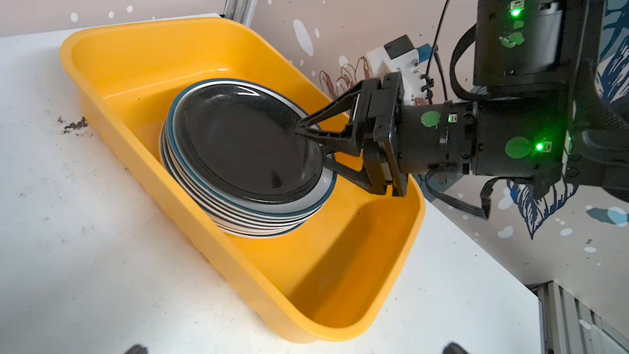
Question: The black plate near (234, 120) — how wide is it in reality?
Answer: 153 mm

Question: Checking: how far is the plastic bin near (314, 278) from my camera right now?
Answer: 315 mm

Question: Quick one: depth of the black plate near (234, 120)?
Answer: 320 mm

